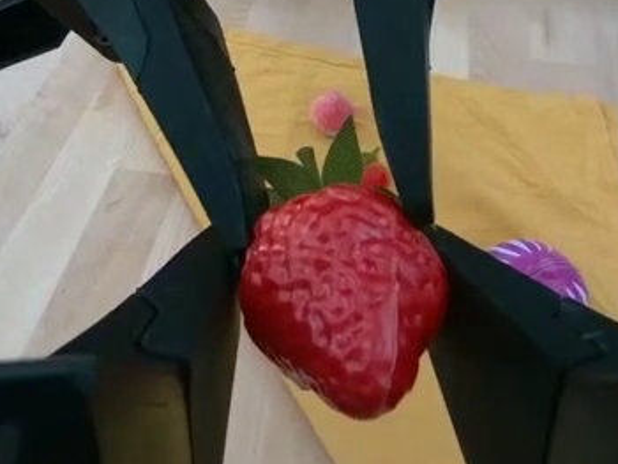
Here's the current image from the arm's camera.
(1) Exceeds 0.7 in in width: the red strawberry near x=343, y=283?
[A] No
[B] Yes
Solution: B
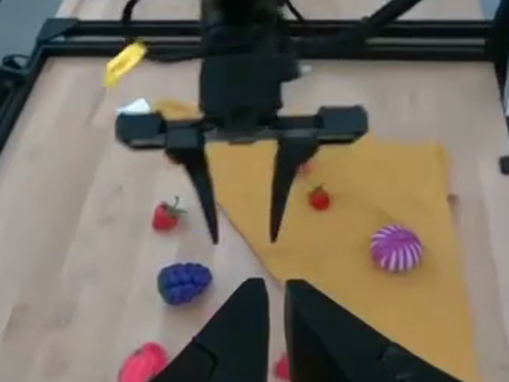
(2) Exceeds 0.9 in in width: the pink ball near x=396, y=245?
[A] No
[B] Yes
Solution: B
